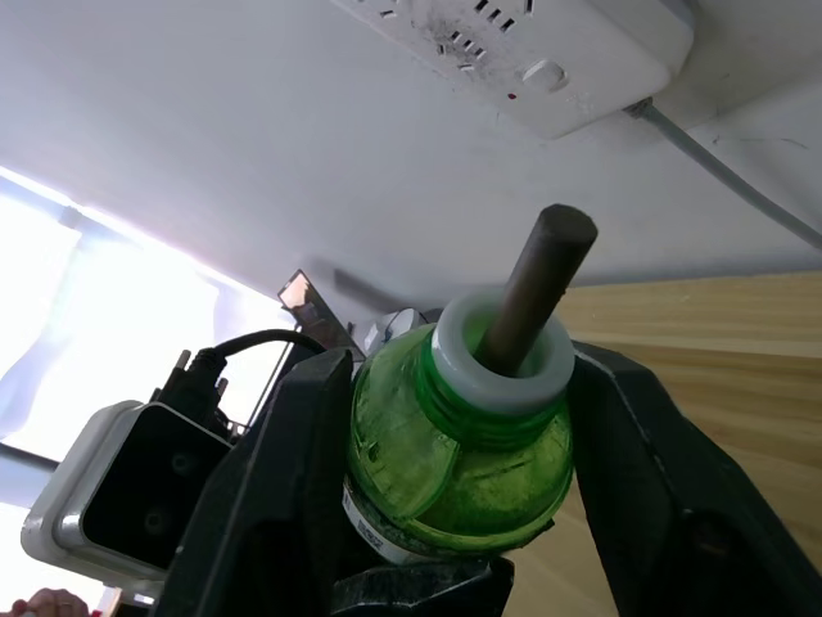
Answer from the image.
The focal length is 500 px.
- How much jaw opening does the green bottle require (centimeters)?
- roughly 3.7 centimetres
- What's the straight distance from the green bottle located at (460, 463) over to the small white cap located at (546, 369) (centimeters)?
- roughly 2.0 centimetres
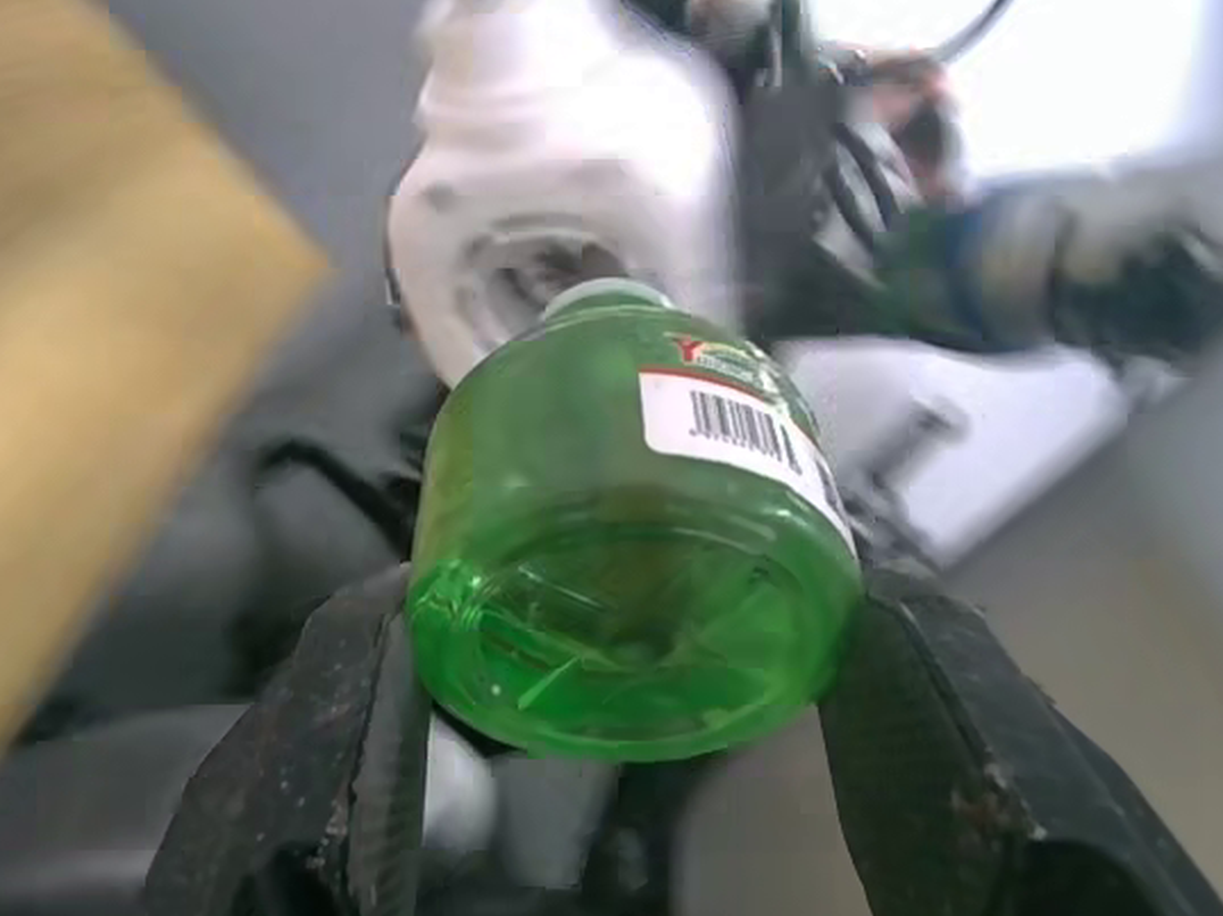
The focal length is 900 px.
- How much jaw opening does the bottle located at (633, 592) require (centimeters)?
- roughly 4.1 centimetres
- What's the straight distance from the bottle located at (633, 592) over to the barcode label located at (694, 419) (centimeters)?
- roughly 1.7 centimetres
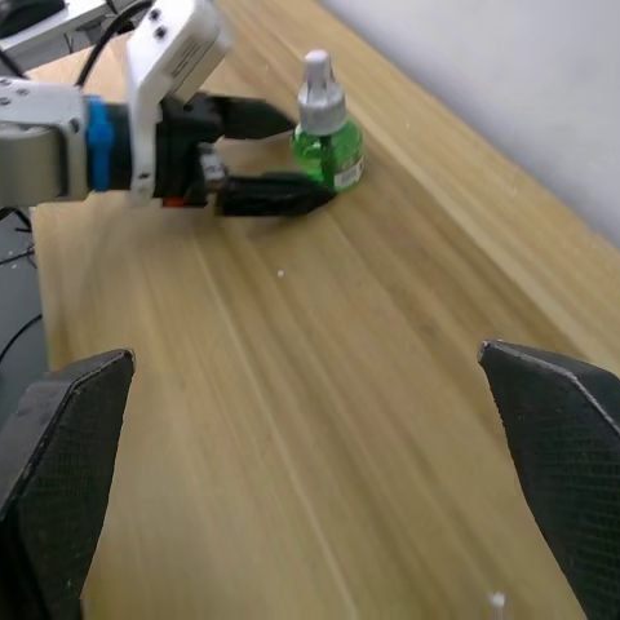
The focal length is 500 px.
- How much jaw opening does the small white cap located at (322, 97) require (centimeters)?
- roughly 2.6 centimetres
- What's the straight distance from the green bottle located at (327, 142) over to the small white cap located at (322, 97) (centimeters)?
- roughly 2.8 centimetres
